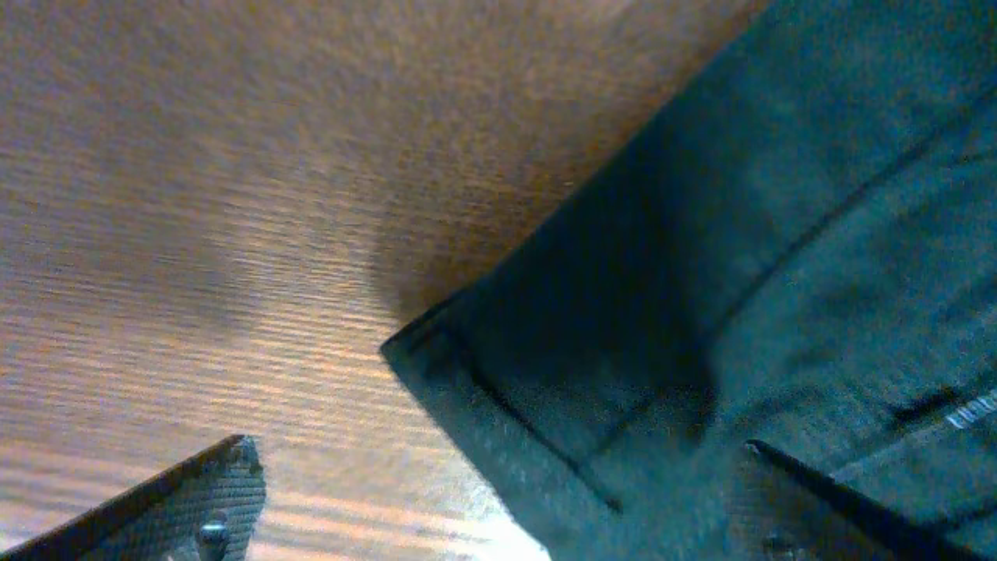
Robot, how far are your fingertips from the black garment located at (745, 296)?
2.7 in

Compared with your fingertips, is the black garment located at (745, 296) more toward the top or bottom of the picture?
top

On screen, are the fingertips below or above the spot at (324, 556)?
above

